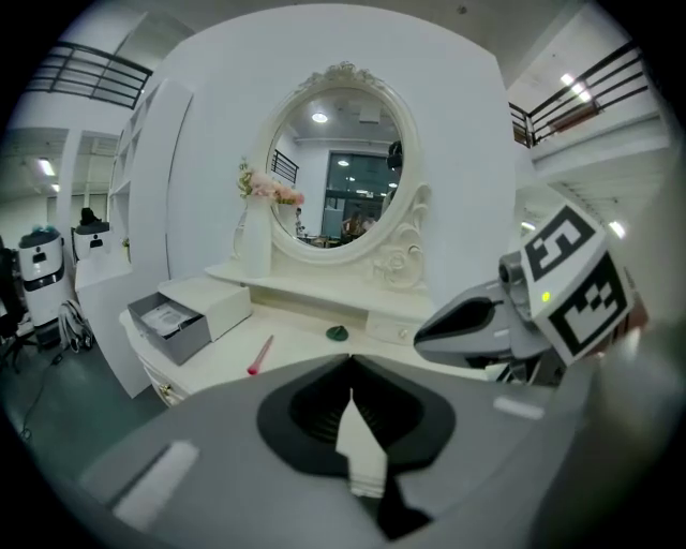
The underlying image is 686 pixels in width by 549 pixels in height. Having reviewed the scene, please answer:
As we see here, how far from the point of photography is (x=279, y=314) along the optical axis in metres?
0.437

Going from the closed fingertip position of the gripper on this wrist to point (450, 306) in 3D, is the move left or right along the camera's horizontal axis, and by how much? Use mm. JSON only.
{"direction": "right", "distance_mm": 112}

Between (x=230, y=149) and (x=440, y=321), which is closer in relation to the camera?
(x=440, y=321)

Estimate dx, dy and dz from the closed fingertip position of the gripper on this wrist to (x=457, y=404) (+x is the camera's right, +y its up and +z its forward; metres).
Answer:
(0.032, 0.005, -0.067)

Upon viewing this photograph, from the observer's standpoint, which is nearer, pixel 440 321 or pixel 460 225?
pixel 440 321

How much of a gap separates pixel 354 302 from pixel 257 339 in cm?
24.0

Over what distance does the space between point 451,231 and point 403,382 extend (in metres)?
0.498

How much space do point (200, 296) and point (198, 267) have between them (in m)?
0.543

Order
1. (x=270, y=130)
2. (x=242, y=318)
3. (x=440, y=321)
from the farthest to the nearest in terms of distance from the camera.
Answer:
(x=270, y=130) → (x=242, y=318) → (x=440, y=321)

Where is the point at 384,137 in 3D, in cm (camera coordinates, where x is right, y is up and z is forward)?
(94.1, 343.5, 332.3)

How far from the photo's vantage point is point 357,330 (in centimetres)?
41.6

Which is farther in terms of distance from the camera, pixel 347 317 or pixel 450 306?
pixel 347 317

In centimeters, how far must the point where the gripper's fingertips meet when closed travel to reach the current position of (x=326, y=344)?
26.9

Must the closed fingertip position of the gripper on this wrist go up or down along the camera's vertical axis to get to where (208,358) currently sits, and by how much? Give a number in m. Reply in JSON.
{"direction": "down", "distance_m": 0.110}

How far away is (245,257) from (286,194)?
224mm

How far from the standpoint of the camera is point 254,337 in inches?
12.90

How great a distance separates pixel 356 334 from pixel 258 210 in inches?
17.05

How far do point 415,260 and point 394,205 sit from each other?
0.543 feet

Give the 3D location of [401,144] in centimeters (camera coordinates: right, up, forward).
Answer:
(16.3, 38.8, 39.5)

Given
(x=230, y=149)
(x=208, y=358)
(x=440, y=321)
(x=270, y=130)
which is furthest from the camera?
(x=230, y=149)

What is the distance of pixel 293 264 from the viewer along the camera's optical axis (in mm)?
511

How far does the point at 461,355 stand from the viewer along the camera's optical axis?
113 millimetres

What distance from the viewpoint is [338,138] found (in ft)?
11.526

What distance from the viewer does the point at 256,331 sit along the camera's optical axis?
0.347 metres

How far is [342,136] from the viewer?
3483 mm

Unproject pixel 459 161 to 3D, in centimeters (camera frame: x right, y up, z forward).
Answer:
(34.2, 34.3, 37.5)

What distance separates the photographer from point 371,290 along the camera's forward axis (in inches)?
18.68
